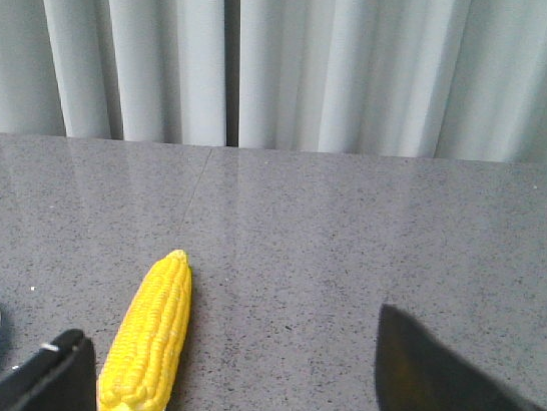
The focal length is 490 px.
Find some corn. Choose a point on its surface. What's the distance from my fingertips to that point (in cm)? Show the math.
Where the fingertips would meet: at (241, 361), depth ≈ 11.7 cm
Corn: at (137, 375), depth ≈ 30.6 cm
Forward = object depth − fingertip depth = 30.6 − 11.7 = 18.9 cm
Right of the fingertips ≈ -5.9 cm
Down from the fingertips ≈ 6.0 cm
Total distance = √(forward² + right² + down²) = √(18.9² + (-5.9)² + 6.0²) = 20.7 cm
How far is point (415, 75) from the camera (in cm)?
64.5
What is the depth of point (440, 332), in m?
0.404
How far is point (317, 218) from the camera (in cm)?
55.2
